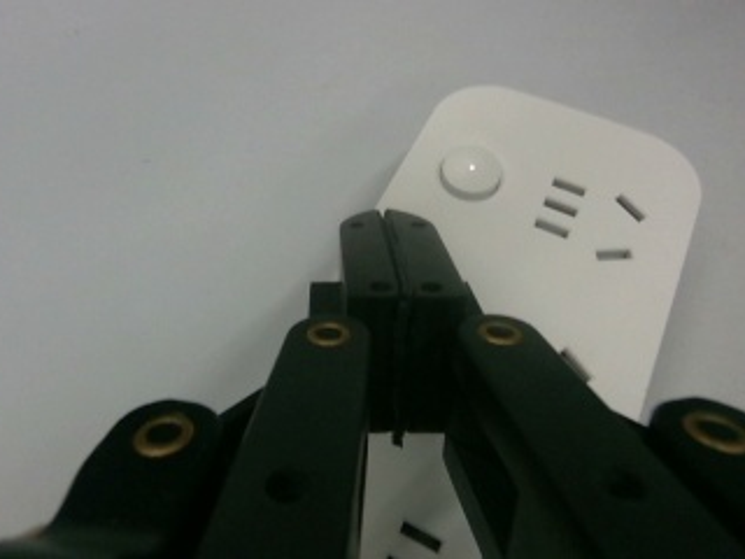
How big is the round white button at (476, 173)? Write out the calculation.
Real span ≈ 1.5 cm
Edges: (441, 173), (501, 173)
Span in the image = 501 − 441 = 60 px
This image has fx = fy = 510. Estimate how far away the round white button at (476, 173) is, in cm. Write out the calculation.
Distance = focal length × real span ÷ span in the image = 510 × 1.5 ÷ 60 = 12.8 cm
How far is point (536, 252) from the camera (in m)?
0.12
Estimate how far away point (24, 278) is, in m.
0.15
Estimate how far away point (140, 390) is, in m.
0.14
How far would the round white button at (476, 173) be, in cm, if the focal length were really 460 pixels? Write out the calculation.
Distance = focal length × real span ÷ span in the image = 460 × 1.5 ÷ 60 = 11.5 cm
